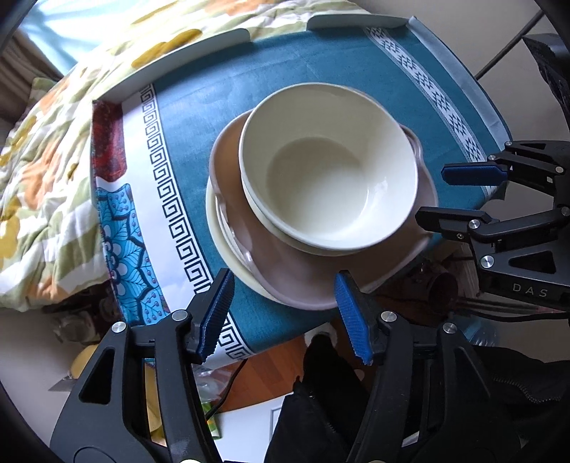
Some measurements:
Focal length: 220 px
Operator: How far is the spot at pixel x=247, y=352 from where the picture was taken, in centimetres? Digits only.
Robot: 19.7
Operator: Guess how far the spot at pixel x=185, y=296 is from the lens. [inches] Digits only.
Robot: 7.9
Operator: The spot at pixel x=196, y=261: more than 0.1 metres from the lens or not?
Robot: Yes
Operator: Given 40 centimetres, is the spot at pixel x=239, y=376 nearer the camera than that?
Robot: No
